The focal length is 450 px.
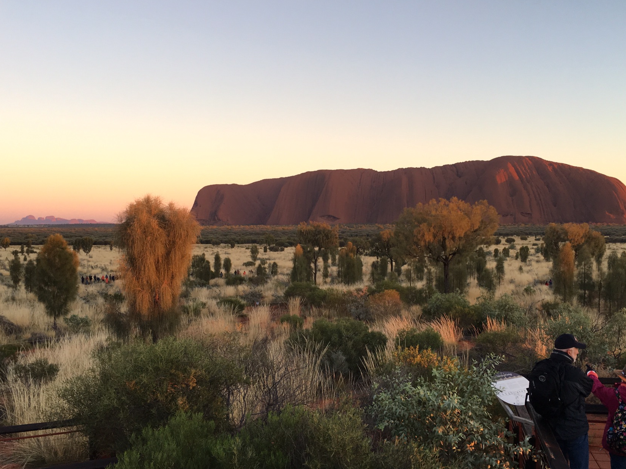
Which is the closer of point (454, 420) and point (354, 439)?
point (354, 439)

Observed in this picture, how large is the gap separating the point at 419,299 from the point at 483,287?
588cm

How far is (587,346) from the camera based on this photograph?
6716 millimetres

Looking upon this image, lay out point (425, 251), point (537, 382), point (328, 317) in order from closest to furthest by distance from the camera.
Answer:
point (537, 382), point (328, 317), point (425, 251)

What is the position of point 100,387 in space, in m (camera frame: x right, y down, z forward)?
(-1.68, 1.22, 3.54)

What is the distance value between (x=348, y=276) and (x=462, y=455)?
1879 centimetres

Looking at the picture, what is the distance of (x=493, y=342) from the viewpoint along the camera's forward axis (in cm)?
806

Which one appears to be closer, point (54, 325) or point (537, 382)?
point (537, 382)

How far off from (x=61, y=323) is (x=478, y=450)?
12.2m

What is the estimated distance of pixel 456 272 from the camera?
56.4 ft

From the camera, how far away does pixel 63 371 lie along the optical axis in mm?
6848

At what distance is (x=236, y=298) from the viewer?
16.3m

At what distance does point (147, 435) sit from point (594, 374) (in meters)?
3.39

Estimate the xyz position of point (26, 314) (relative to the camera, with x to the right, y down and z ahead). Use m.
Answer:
(-8.40, 2.37, 13.25)

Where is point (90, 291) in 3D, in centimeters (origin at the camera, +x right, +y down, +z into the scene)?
(-934, 243, 1897)

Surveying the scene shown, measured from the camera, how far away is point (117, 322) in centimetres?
865

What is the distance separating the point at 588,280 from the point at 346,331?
1110 centimetres

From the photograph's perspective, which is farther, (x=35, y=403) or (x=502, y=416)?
(x=35, y=403)

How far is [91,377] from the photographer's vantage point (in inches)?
163

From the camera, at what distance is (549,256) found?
30.8 meters

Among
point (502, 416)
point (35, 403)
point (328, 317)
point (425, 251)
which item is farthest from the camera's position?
point (425, 251)

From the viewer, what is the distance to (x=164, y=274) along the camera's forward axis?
842cm

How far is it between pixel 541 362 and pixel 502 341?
4.98 meters
